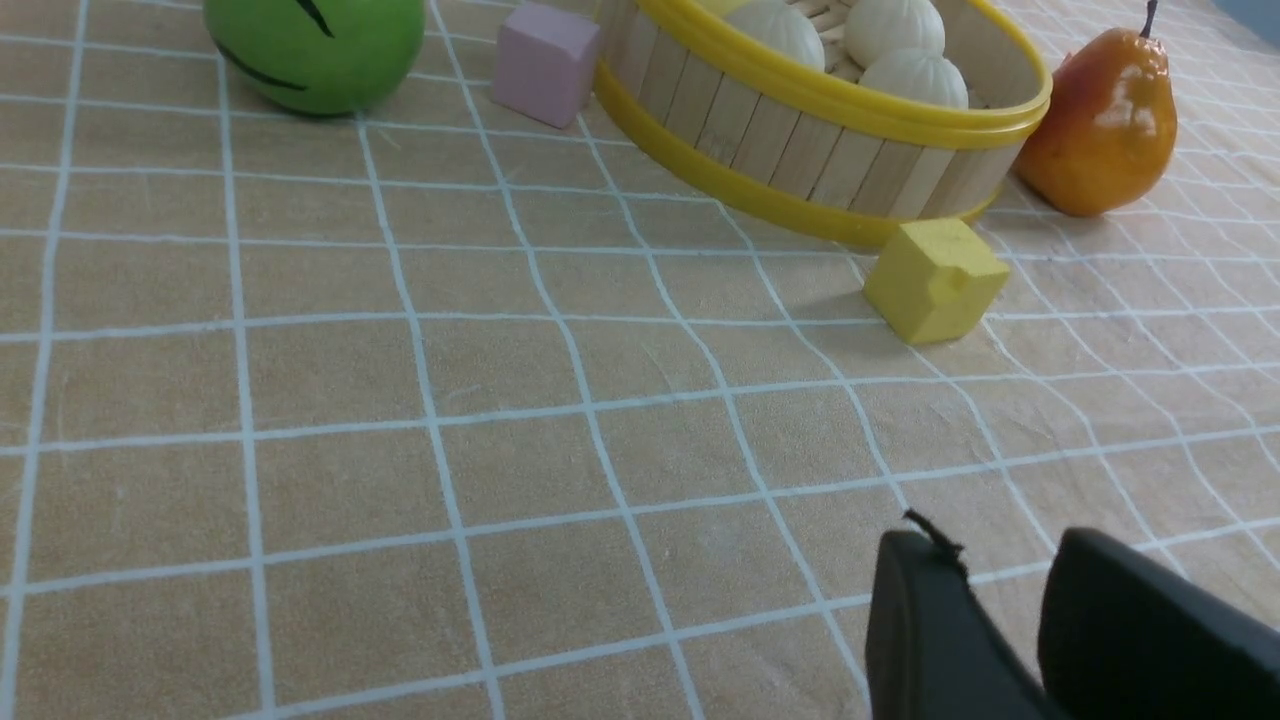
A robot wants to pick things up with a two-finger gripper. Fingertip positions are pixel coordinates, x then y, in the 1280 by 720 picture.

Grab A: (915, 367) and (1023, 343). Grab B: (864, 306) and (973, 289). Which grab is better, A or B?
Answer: B

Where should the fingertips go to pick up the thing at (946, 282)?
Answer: [[838, 281], [1008, 329]]

